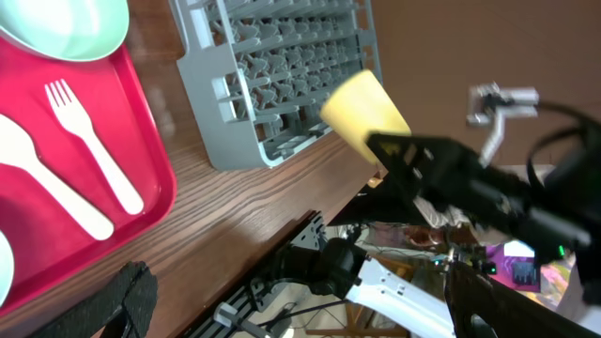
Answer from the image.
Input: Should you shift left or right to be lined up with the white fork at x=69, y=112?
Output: left
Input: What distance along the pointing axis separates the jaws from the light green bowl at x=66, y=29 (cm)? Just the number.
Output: 26.3
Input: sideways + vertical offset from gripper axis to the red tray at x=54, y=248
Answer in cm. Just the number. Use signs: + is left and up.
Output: 24.1, -12.7
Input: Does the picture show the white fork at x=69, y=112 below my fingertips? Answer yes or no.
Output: no
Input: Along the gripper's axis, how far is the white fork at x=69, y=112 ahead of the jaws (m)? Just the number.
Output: 0.226
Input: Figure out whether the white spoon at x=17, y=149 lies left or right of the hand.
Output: left
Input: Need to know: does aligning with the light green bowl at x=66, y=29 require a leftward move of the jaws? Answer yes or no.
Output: yes
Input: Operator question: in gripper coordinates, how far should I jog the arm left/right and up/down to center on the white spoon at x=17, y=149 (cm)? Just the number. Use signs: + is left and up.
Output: 25.1, -3.0
